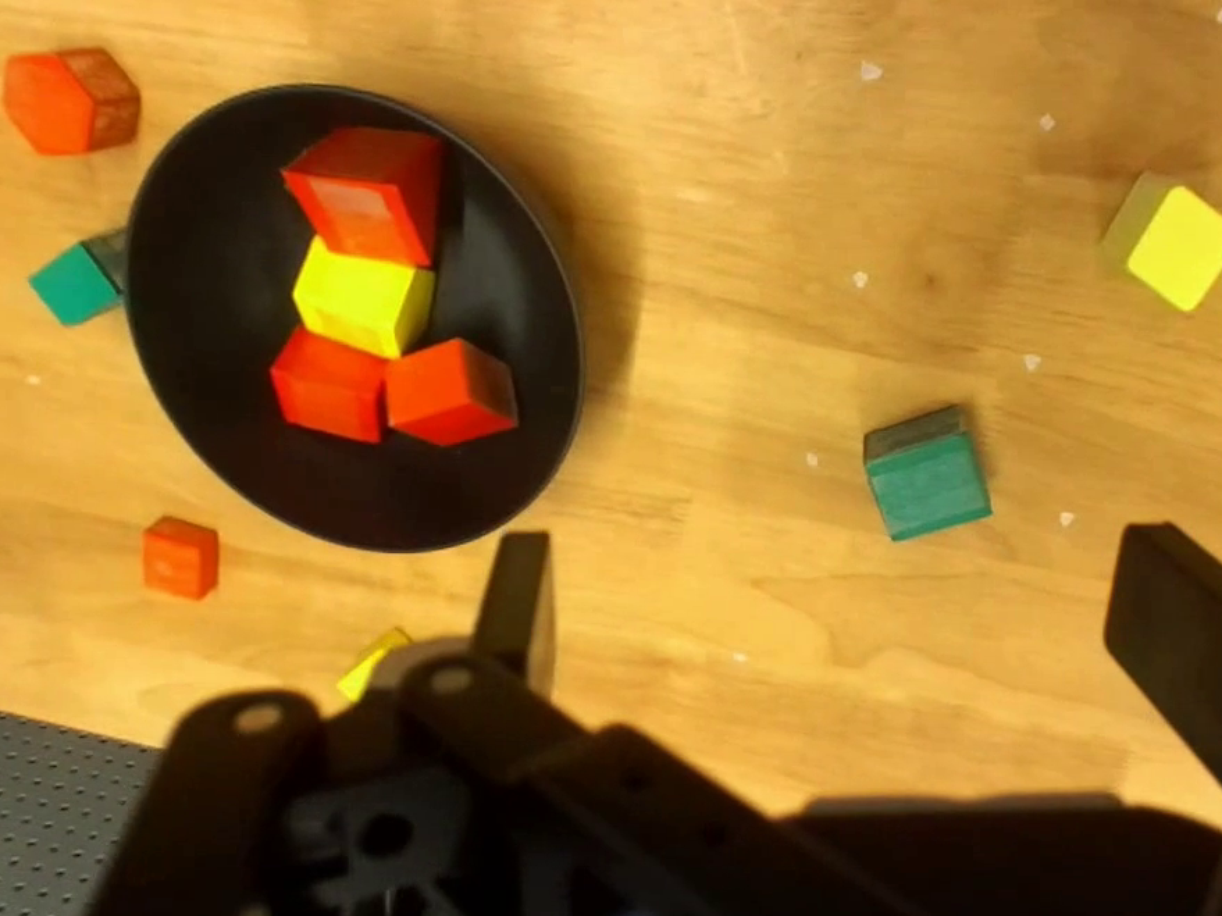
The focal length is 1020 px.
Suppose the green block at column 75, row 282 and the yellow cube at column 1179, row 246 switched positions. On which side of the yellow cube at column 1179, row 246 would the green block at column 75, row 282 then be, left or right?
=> right
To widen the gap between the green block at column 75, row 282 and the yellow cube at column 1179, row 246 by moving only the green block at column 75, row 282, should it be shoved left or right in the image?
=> left
